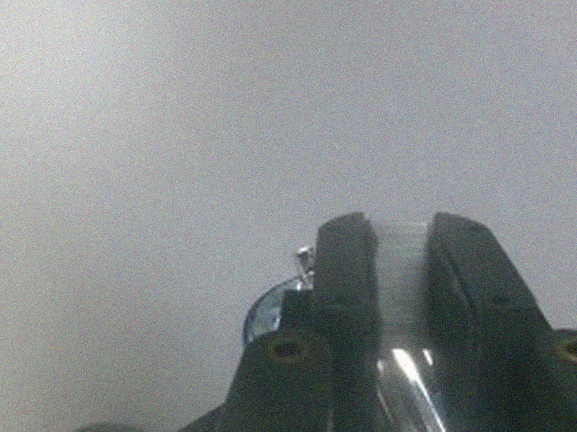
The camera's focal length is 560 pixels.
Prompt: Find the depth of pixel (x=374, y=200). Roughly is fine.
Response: 0.20m

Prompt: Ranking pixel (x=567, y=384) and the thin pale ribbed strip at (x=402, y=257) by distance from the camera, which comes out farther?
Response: the thin pale ribbed strip at (x=402, y=257)

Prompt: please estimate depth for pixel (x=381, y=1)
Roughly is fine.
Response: 0.25m

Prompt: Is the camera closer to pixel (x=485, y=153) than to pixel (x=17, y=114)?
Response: yes

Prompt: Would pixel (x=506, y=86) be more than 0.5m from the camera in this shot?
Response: no

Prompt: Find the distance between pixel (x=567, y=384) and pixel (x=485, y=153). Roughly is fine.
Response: 0.16m

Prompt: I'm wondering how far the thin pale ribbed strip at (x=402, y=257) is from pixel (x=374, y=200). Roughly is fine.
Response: 0.10m

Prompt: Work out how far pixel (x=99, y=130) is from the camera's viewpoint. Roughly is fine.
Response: 0.23m

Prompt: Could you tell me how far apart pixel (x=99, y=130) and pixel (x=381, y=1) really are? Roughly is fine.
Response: 0.13m

